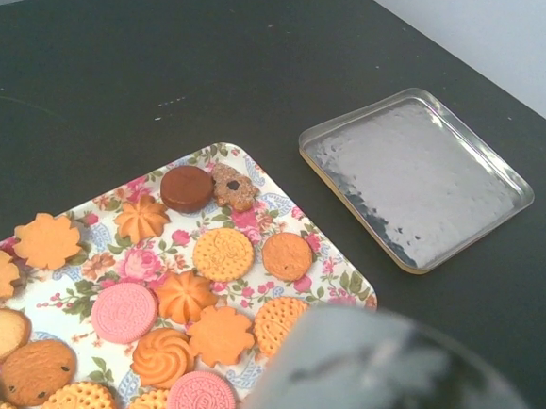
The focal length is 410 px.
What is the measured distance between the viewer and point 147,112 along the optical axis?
0.427 metres

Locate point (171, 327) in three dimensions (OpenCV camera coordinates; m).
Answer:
(-0.073, 0.088, 0.293)

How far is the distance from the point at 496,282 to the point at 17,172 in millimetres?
433

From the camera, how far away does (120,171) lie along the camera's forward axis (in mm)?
379

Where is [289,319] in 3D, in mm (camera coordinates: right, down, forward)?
(13, 84, 298)

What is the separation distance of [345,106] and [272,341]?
0.287 metres

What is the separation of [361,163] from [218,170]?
14.5 centimetres

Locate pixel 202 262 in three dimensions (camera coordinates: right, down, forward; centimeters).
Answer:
(-5.5, 4.5, 32.1)

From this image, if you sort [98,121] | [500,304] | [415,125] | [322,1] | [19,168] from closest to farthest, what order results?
[500,304] < [19,168] < [98,121] < [415,125] < [322,1]

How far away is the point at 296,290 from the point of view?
0.323 m

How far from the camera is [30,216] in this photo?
34.2cm

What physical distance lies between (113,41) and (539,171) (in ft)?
1.678

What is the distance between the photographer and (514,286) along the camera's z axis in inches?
13.68

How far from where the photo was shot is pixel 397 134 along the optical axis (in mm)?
442

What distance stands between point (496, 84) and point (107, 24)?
51.8 centimetres

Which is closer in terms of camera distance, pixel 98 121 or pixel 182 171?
pixel 182 171

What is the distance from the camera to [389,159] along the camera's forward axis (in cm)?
41.7

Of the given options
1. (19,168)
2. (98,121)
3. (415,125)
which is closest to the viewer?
(19,168)

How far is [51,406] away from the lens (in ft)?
0.822

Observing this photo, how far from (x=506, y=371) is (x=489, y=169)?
21.2cm

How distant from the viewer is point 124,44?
0.492 meters

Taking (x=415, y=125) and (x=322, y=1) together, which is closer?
(x=415, y=125)

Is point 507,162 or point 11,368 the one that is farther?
point 507,162
